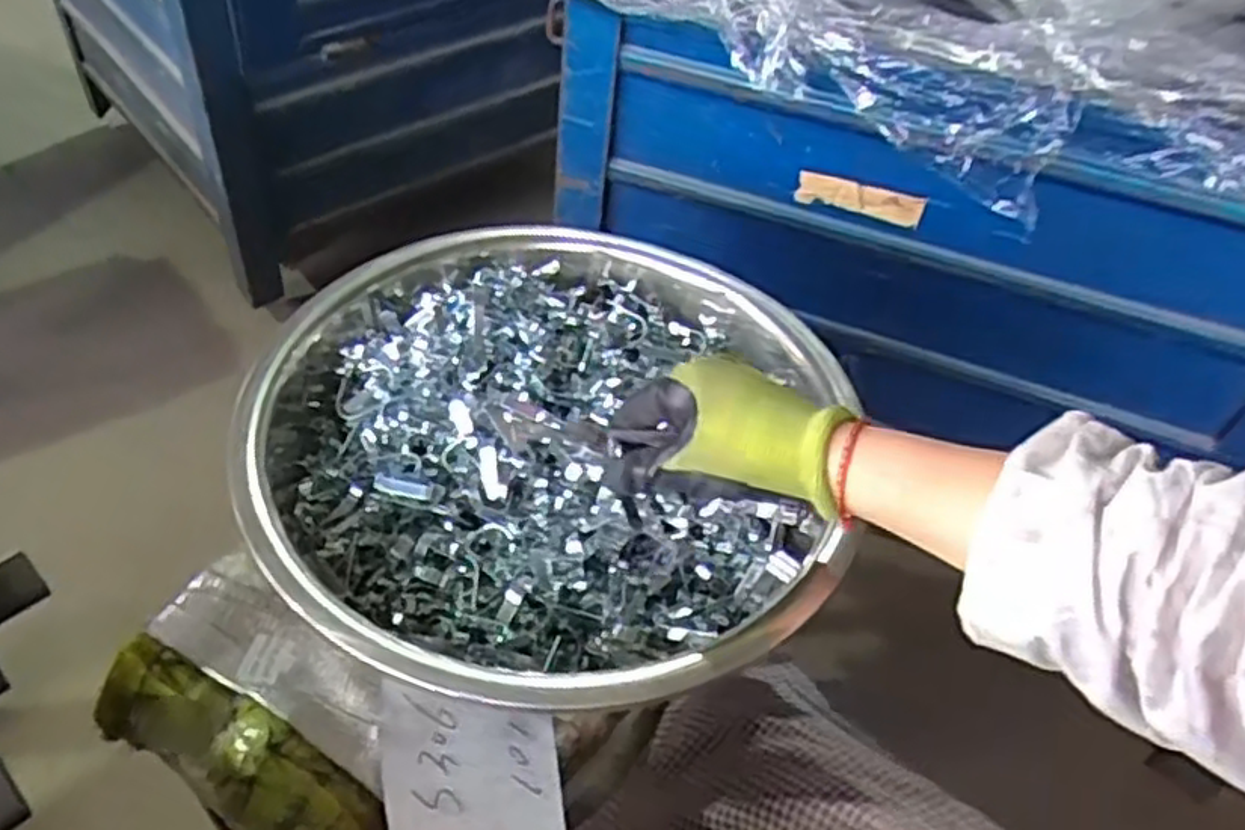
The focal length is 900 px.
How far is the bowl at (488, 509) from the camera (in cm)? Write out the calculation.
Edges: (236, 413), (861, 413)
True size: about 40.8 cm
Size in pixels = 861 - 236 = 625 px
Depth = focal length * true size / size in pixels = 900 * 40.8 / 625 = 58.8 cm
